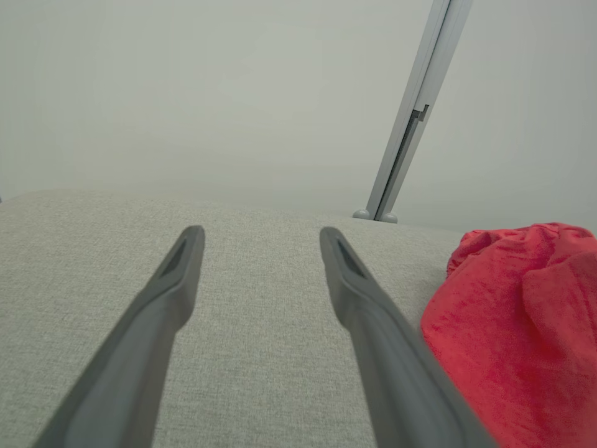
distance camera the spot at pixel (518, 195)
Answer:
about 77.0 cm
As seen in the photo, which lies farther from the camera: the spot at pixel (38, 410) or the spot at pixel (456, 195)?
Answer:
the spot at pixel (456, 195)
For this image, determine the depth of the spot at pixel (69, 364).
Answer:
about 19.6 cm
